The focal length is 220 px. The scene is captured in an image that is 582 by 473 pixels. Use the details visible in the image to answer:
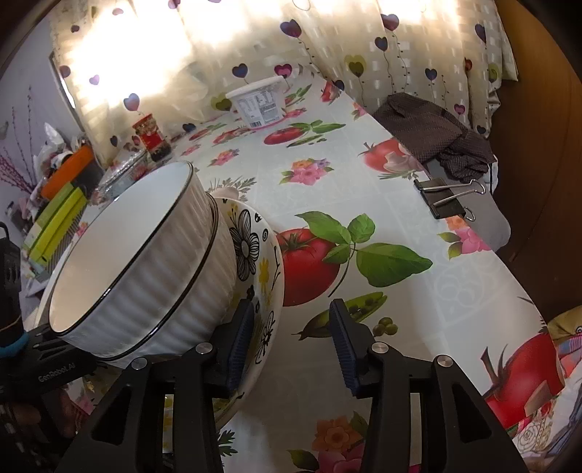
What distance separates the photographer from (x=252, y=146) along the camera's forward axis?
336mm

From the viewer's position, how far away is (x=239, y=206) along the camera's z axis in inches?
5.64

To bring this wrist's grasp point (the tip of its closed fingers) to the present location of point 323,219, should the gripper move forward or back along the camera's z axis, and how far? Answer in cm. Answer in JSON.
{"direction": "forward", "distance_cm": 5.5}

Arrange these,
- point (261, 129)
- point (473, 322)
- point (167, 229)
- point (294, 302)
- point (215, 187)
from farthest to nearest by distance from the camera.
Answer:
point (261, 129), point (215, 187), point (294, 302), point (473, 322), point (167, 229)

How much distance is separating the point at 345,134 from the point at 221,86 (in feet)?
1.60

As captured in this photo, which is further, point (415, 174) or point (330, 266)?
point (415, 174)

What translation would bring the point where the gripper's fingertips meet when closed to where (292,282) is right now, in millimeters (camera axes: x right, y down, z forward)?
(0, -12, 25)

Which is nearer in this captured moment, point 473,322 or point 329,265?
point 473,322

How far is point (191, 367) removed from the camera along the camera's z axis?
0.208 feet

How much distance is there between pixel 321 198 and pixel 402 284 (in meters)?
0.11

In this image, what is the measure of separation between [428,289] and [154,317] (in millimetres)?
145

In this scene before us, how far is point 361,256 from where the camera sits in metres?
0.15

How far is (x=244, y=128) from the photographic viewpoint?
0.43 metres

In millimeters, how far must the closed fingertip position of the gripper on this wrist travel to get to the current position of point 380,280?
59

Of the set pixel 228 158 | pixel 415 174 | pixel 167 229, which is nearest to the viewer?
pixel 167 229

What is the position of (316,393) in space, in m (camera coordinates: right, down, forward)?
(0.014, 0.078, 0.101)

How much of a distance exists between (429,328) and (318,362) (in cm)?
6.7

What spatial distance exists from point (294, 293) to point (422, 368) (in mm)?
97

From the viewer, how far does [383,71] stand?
1.509ft

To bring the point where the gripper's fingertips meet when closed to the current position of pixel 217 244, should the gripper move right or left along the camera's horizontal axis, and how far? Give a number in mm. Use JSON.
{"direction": "left", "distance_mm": 34}

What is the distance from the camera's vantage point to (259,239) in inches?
5.01

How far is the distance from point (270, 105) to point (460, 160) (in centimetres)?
46.2

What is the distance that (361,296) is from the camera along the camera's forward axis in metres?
0.13

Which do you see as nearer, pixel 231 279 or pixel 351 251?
pixel 231 279

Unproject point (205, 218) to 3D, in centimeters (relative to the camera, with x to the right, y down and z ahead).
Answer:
(-3.6, -1.2, 9.1)

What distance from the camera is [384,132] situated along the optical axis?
240 millimetres

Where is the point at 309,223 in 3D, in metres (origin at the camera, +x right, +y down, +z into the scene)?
(0.016, -0.020, 0.186)
